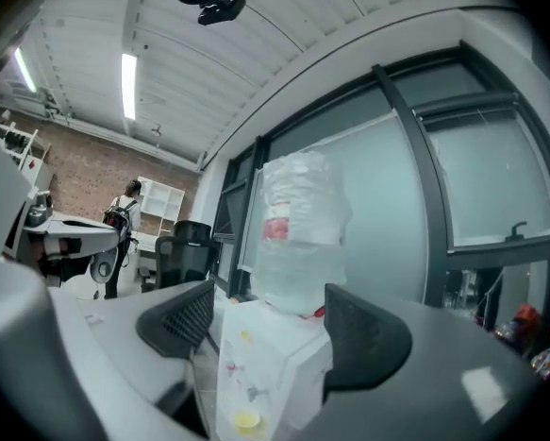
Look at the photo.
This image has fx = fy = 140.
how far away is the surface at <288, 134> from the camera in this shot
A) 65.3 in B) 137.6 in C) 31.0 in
A
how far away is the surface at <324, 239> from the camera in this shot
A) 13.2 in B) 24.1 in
A
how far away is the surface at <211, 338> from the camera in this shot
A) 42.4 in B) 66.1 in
A
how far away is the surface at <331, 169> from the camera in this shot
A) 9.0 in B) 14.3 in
B
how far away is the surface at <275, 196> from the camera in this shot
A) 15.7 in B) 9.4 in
A
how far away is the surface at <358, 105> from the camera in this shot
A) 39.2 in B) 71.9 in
A
